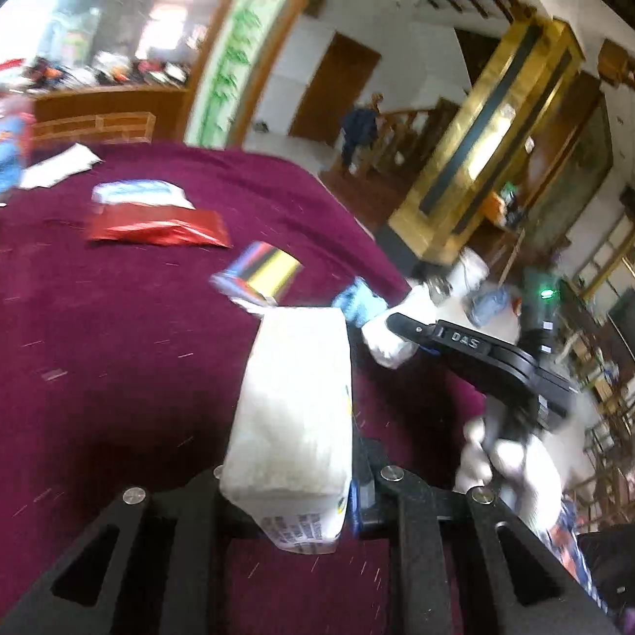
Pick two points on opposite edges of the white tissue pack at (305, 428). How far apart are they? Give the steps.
Real span ≈ 2.9 cm
Edges: (233, 421), (352, 434)
Span in the image = √((352 − 233)² + (434 − 421)²) = 120 px
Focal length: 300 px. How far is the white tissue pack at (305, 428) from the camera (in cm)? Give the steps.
Distance from the camera = focal length × real span ÷ span in the image = 300 × 2.9 ÷ 120 = 7.2 cm
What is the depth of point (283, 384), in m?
0.08
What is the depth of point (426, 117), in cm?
266.3
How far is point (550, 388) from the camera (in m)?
0.16
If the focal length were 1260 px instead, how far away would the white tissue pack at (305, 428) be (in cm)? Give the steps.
Distance from the camera = focal length × real span ÷ span in the image = 1260 × 2.9 ÷ 120 = 30.4 cm
